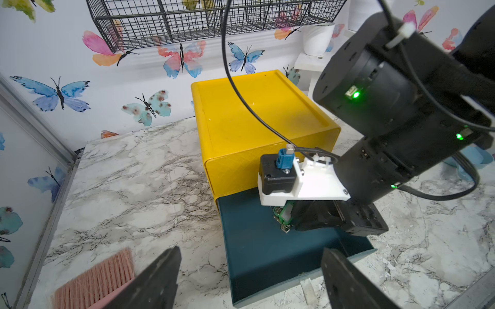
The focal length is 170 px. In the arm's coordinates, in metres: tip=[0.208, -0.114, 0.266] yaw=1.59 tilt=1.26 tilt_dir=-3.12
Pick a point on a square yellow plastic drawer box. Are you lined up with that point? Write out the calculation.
Square yellow plastic drawer box: pixel (236, 138)
Where the gripper would land if it went straight down: (252, 298)
Offset right in the image ≈ -0.017 m
Offset up in the image ≈ 0.136 m
Image right, in the arm's axes = (cos(yaw), sin(yaw)) = (cos(1.59), sin(1.59)) = (-0.019, 1.000)
Image up, in the arm's axes = (-sin(yaw), cos(yaw)) = (-1.000, -0.019)
Move = offset right × image right + offset up × image up = -0.017 × (-0.019, 1.000) + 0.136 × (-1.000, -0.019) = (-0.136, -0.020) m
Target = tip + move = (0.208, -0.114) + (-0.136, -0.020) = (0.072, -0.134) m
Length of the move = √((-0.136)² + (-0.020)²) = 0.137 m
Lined up (within 0.02 m)? 0.137 ≥ 0.02, so no
